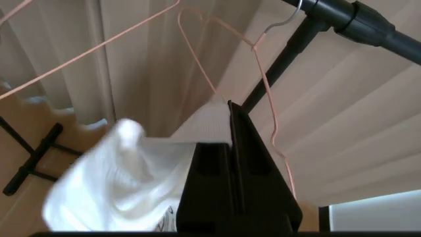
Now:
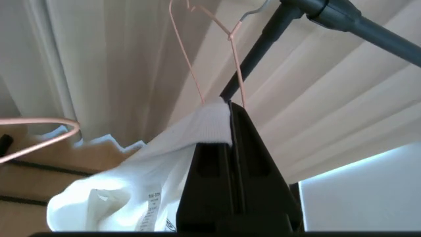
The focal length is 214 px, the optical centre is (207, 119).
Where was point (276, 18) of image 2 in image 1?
[301, 30]
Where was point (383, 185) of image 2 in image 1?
out of view
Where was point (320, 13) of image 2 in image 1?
[346, 26]
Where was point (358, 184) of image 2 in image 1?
[400, 216]
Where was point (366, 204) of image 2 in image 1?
out of view
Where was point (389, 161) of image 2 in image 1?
out of view
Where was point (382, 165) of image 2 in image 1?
out of view
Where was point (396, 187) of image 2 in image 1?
out of view
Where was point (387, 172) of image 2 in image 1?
out of view
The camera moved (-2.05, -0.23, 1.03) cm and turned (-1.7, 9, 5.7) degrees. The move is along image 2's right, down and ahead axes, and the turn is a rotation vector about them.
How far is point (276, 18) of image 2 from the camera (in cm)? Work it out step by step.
In image 1: (301, 30)
Lens distortion: small
With the camera's turn undone = (301, 30) rotated by (1.7, -9, -5.7) degrees = (255, 20)
Parallax in x = 255 - 276 = -21 px
Pixels from centre = 255 - 207 = 48 px
Depth = (focal length * move right - pixels from centre * move ahead) / parallax = (214 * (-2.05) - 48 * 1.03) / (-21) = (-438.7 - 49.44) / (-21) = -488.14 / (-21) = 23.2 cm
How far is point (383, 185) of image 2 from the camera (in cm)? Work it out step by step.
In image 1: out of view, so can't triangulate
Depth ~ 89.2 cm
